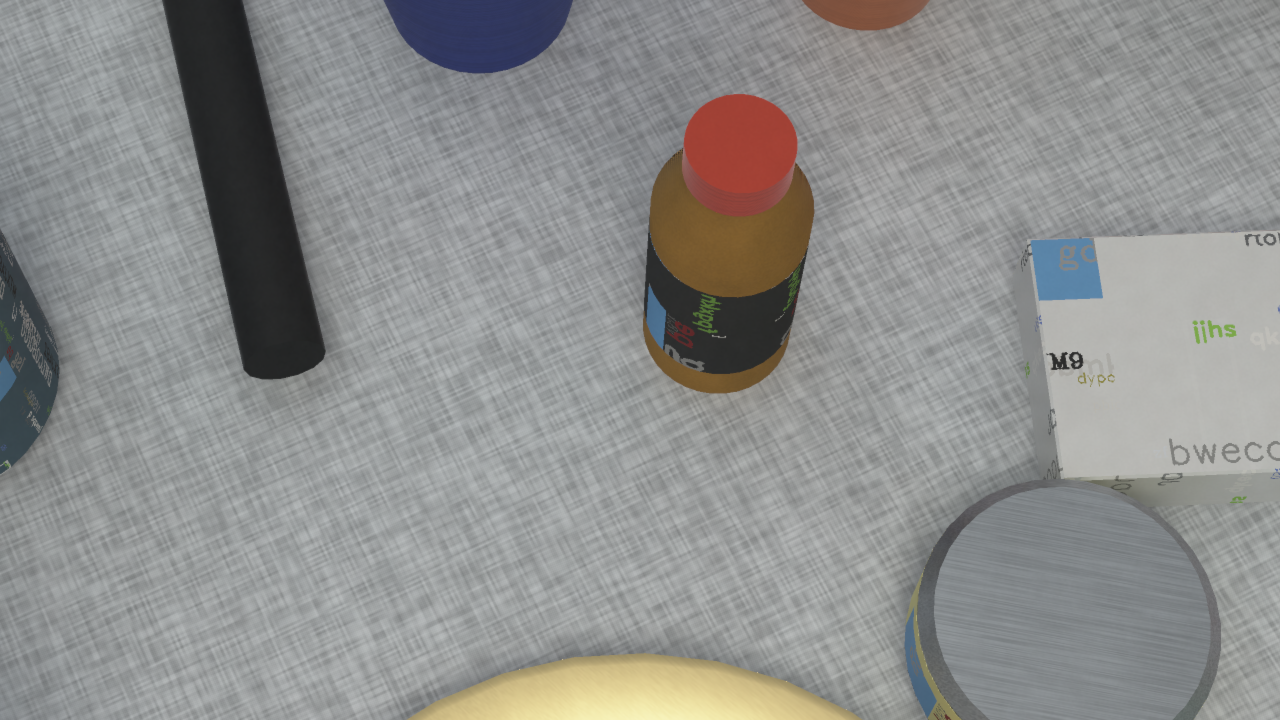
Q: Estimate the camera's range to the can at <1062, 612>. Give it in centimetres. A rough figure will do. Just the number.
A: 62
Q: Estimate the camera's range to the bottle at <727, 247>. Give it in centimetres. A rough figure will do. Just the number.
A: 60
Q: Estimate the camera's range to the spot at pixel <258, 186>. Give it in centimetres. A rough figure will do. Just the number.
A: 68
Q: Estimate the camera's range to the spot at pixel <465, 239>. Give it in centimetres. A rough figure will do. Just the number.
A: 70
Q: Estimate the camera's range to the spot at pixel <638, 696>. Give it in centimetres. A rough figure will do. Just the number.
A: 62
